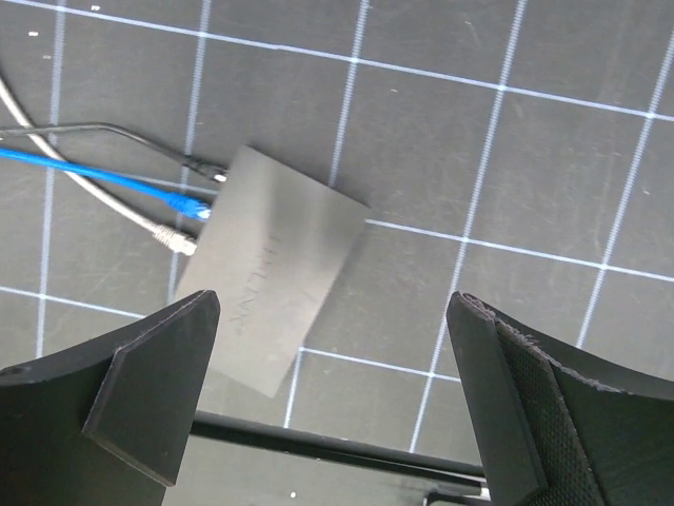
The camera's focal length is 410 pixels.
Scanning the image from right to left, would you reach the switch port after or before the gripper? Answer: After
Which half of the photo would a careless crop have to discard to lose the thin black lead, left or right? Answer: Left
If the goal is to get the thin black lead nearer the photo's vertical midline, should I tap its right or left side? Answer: Left
